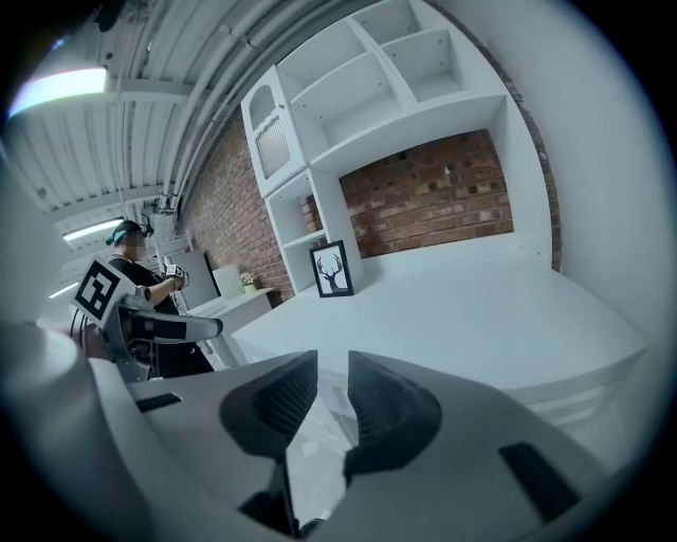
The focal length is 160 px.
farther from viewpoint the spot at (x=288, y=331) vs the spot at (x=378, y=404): spot at (x=288, y=331)
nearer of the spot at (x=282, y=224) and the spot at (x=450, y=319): spot at (x=450, y=319)
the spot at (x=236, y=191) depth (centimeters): 126
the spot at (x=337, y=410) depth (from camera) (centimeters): 30
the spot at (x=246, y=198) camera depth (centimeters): 121
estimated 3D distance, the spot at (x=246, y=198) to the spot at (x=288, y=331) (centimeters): 130
